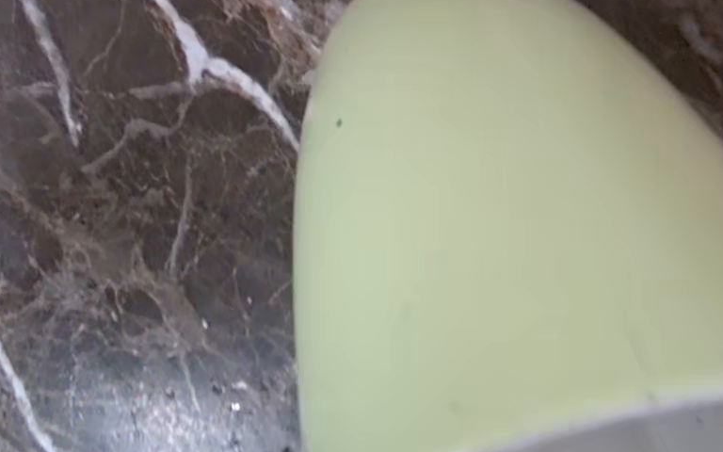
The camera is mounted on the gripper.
Input: Depth order question: does the point at x=313, y=299 come after the point at x=271, y=311 going away from the camera?
(a) No (b) Yes
Output: (a)
Input: Looking at this photo, is the point at x=715, y=45 farther from the camera than the point at x=586, y=159?
(a) Yes (b) No
Output: (a)
Input: How far off is the point at x=272, y=103 from whoever took this picture?
(a) 0.097m (b) 0.186m
Output: (b)
